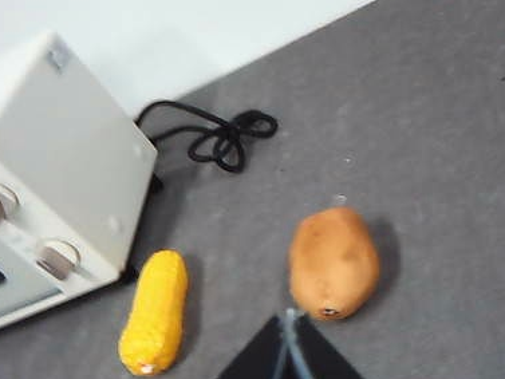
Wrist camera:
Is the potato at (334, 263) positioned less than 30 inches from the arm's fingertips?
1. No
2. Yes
2. Yes
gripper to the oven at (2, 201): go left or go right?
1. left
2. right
1. left
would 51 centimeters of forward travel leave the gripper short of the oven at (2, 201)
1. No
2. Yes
1. No
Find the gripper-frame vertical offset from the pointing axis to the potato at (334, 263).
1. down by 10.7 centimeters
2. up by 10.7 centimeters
1. down by 10.7 centimeters
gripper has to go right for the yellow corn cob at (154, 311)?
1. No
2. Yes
1. No
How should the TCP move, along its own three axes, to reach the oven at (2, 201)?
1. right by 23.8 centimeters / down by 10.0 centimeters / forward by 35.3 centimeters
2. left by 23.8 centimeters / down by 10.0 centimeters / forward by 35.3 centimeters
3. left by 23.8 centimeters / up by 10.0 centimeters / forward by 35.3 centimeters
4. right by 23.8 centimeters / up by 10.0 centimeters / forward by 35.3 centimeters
2. left by 23.8 centimeters / down by 10.0 centimeters / forward by 35.3 centimeters
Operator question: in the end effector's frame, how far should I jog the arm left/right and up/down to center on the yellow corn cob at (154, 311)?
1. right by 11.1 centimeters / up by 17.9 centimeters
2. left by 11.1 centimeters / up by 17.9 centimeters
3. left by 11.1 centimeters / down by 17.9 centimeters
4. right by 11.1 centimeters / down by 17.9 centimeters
3. left by 11.1 centimeters / down by 17.9 centimeters
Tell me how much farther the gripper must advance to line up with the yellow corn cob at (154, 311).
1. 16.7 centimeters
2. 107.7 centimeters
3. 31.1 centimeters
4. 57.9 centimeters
3. 31.1 centimeters
